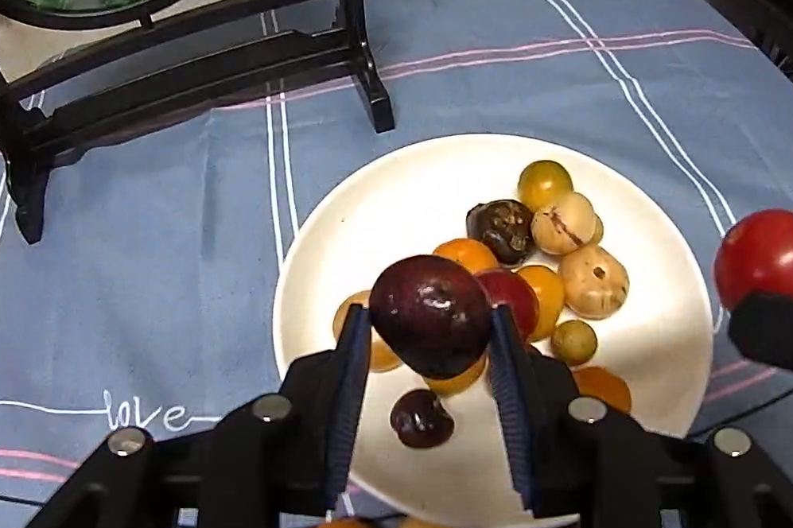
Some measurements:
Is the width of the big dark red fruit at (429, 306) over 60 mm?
No

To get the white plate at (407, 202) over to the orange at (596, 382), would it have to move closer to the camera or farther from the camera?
Closer

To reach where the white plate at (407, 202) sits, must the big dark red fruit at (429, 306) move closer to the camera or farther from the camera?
Farther

